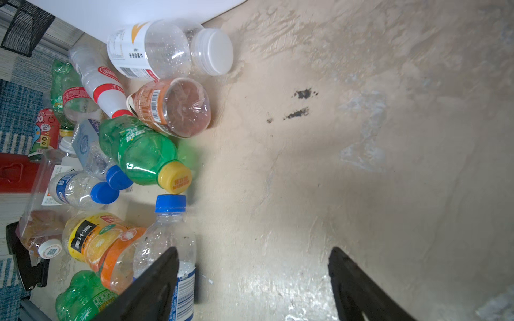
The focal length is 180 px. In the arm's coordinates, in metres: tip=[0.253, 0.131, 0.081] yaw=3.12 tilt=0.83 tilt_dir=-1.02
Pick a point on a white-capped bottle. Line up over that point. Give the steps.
White-capped bottle: at (166, 48)
Where the gripper would land: (296, 239)
Error right in the picture ≈ -0.123 m
Error up in the picture ≈ 0.186 m
Picture right, in the arm's axes = (cos(yaw), sin(yaw)) = (cos(3.12), sin(3.12)) = (-1.000, 0.022)
Picture up, in the arm's axes = (-sin(yaw), cos(yaw)) = (-0.022, -1.000)
Move = error right × picture right + error up × picture up = -0.123 × (-1.000, 0.022) + 0.186 × (-0.022, -1.000) = (0.119, -0.189) m
Goal = tip + move = (0.253, 0.131) + (0.119, -0.189) = (0.372, -0.058) m
Length of the move = √(0.119² + (-0.189)²) = 0.223 m
Already lined up (within 0.02 m)? 0.223 ≥ 0.02, so no
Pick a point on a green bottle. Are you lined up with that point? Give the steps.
Green bottle: at (143, 151)
Where the gripper would land: (296, 239)
Error right in the picture ≈ -0.150 m
Error up in the picture ≈ 0.078 m
Picture right, in the arm's axes = (cos(yaw), sin(yaw)) = (cos(3.12), sin(3.12)) = (-1.000, 0.022)
Picture up, in the arm's axes = (-sin(yaw), cos(yaw)) = (-0.022, -1.000)
Move = error right × picture right + error up × picture up = -0.150 × (-1.000, 0.022) + 0.078 × (-0.022, -1.000) = (0.148, -0.081) m
Goal = tip + move = (0.253, 0.131) + (0.148, -0.081) = (0.401, 0.050) m
Length of the move = √(0.148² + (-0.081)²) = 0.169 m
Lined up (within 0.02 m)? 0.169 ≥ 0.02, so no
